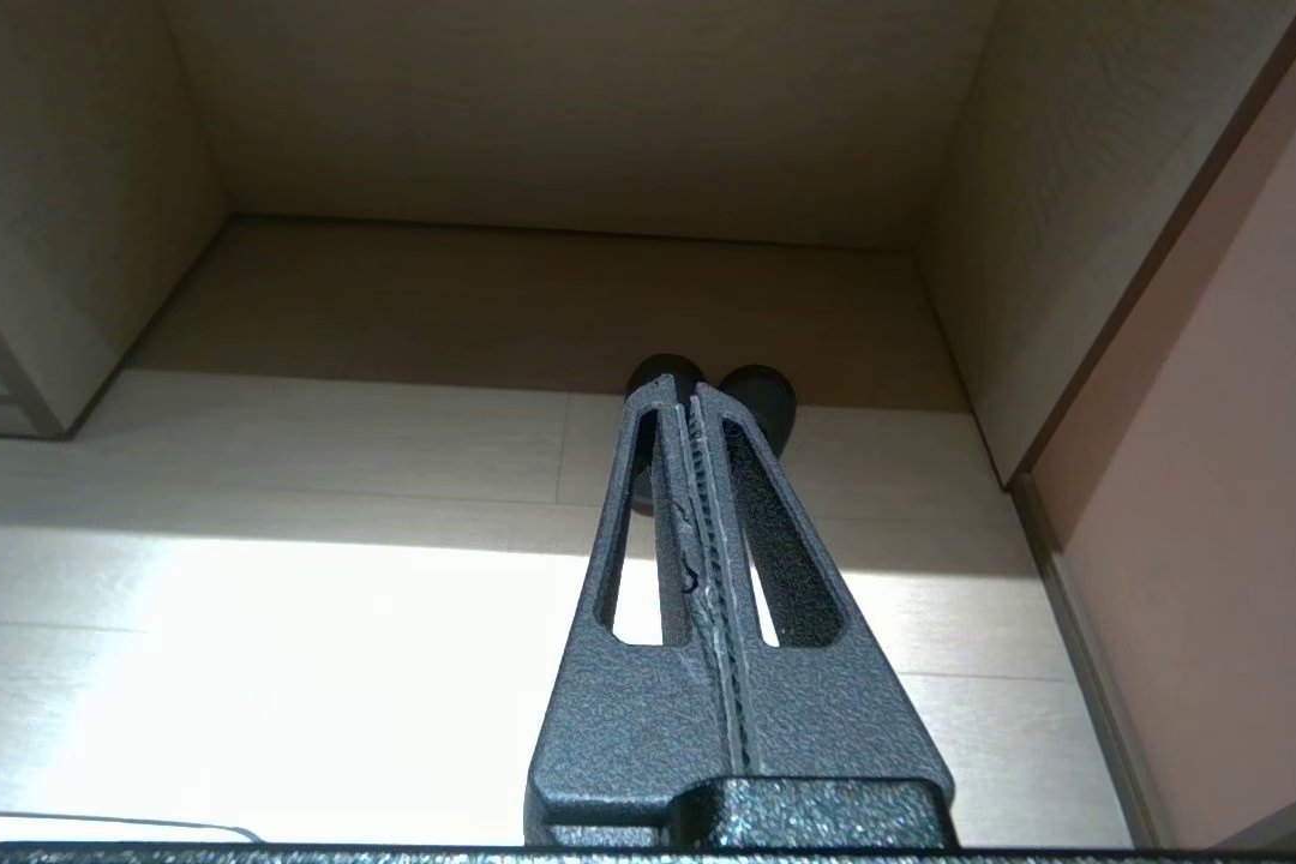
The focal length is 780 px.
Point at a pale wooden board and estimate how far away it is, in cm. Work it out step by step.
Position in the image: (721, 118)
Edges: (207, 124), (953, 124)
Span in pixels = 953 - 207 = 746 px
Actual span ~ 112.5 cm
Depth = focal length * actual span / span in pixels = 780 * 112.5 / 746 = 117.6 cm
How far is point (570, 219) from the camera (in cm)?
127.6
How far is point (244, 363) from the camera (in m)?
1.055
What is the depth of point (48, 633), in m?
0.781
